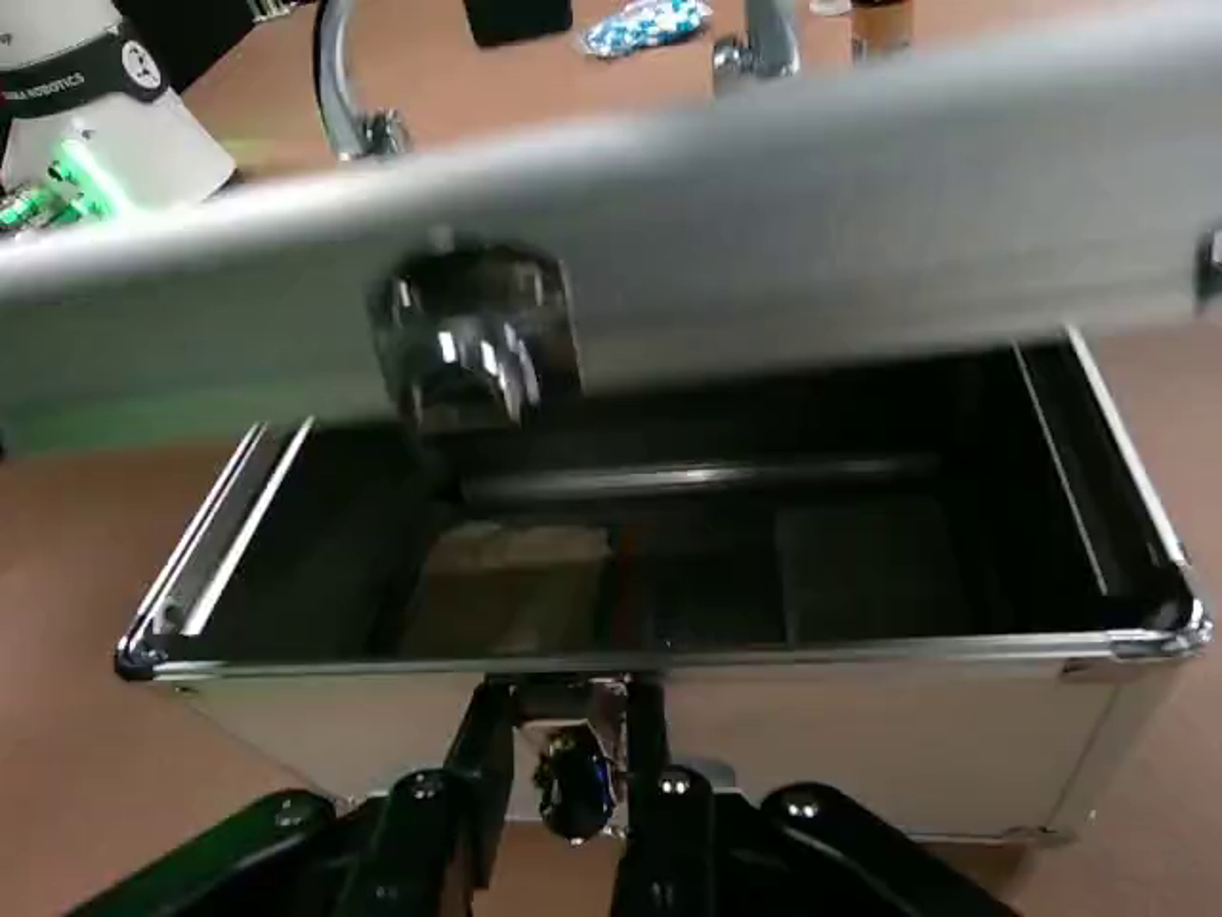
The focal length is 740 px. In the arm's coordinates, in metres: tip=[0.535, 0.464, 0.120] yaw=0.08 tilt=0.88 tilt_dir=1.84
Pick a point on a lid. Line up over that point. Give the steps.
Lid: pixel (631, 213)
Where the gripper would land: (573, 720)
Gap right in the image ≈ 0.032 m
Gap up in the image ≈ 0.050 m
Image right, in the arm's axes = (cos(yaw), sin(yaw)) = (cos(0.08), sin(0.08)) = (0.997, 0.080)
Image up, in the arm's axes = (-sin(yaw), cos(yaw)) = (-0.080, 0.997)
Move = gap right × image right + gap up × image up = 0.032 × (0.997, 0.080) + 0.050 × (-0.080, 0.997) = (0.028, 0.052) m
Target = tip + move = (0.535, 0.464) + (0.028, 0.052) = (0.563, 0.516) m
Distance to move = √(0.028² + 0.052²) = 0.059 m
Already lined up (within 0.02 m)? 0.059 ≥ 0.02, so no
